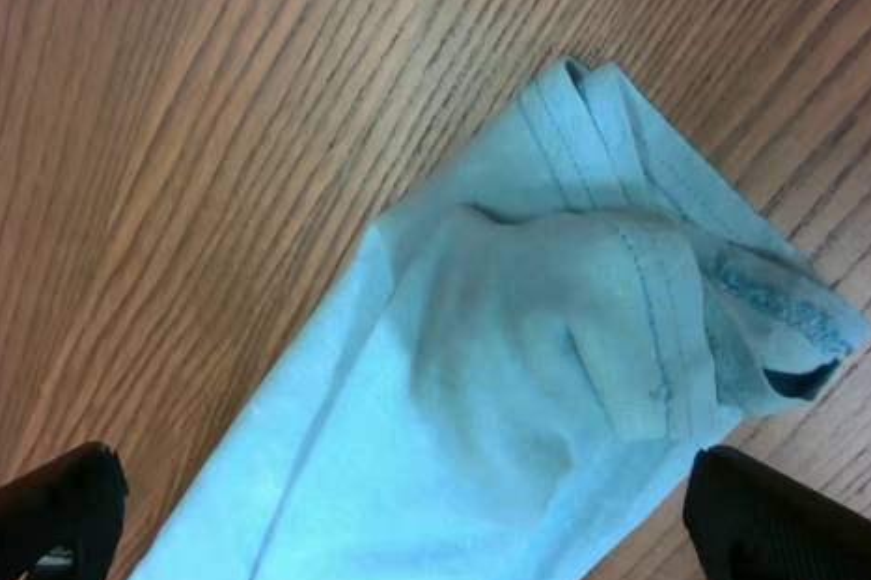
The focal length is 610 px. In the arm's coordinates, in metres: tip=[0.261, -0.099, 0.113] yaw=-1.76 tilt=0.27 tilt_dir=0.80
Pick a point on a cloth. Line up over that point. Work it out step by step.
Cloth: pixel (573, 312)
Where the gripper would land: (470, 302)
Error right in the image ≈ 0.027 m
Error up in the image ≈ 0.001 m
Image right, in the arm's axes = (cos(yaw), sin(yaw)) = (cos(-1.76), sin(-1.76)) = (-0.188, -0.982)
Image up, in the arm's axes = (-sin(yaw), cos(yaw)) = (0.982, -0.188)
Move = error right * image right + error up * image up = 0.027 * (-0.188, -0.982) + 0.001 * (0.982, -0.188) = (-0.004, -0.027) m
Target = tip + move = (0.261, -0.099) + (-0.004, -0.027) = (0.257, -0.126) m
Distance to move = sqrt((-0.004)^2 + (-0.027)^2) = 0.027 m
Lined up already (within 0.02 m)? 0.027 >= 0.02, so no
